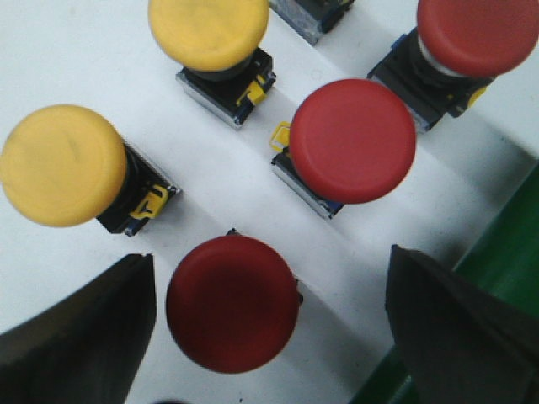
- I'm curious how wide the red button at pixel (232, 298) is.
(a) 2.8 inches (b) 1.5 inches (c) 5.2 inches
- (b) 1.5 inches
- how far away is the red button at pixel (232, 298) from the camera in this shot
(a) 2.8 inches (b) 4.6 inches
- (b) 4.6 inches
